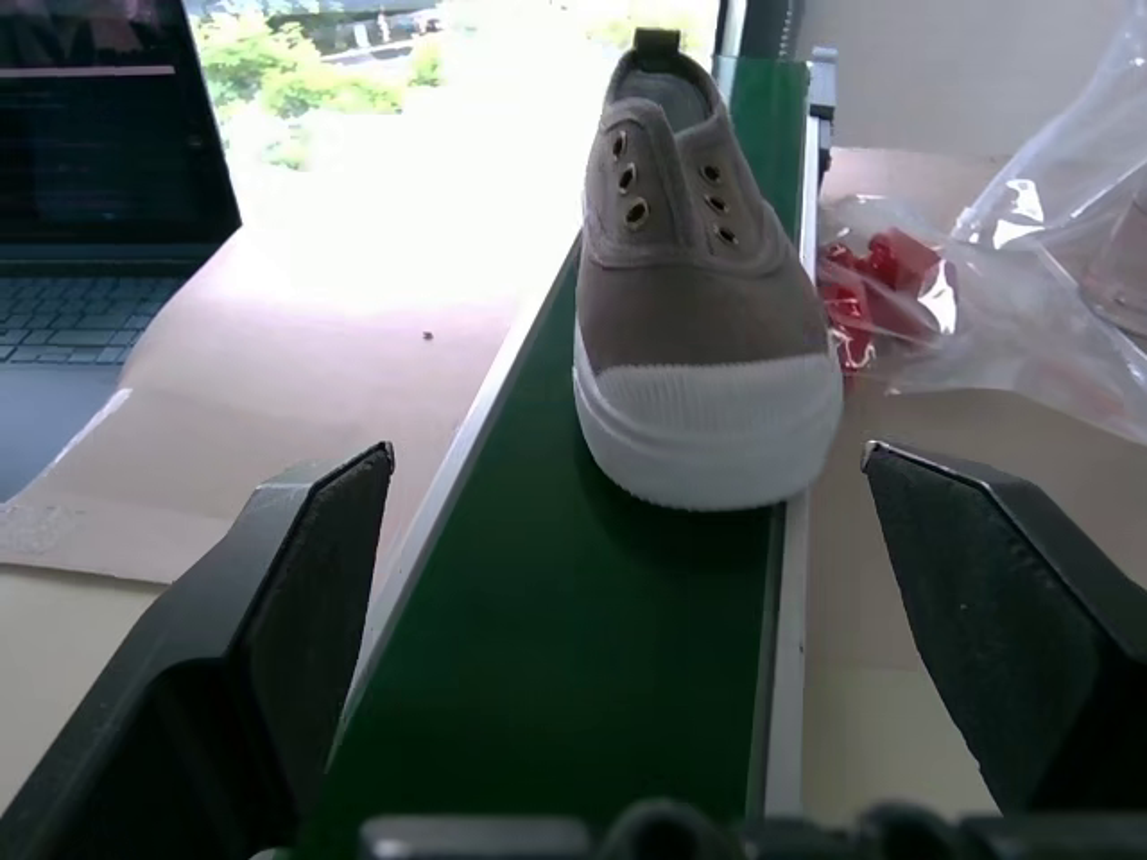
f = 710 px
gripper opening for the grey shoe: 0.058 metres
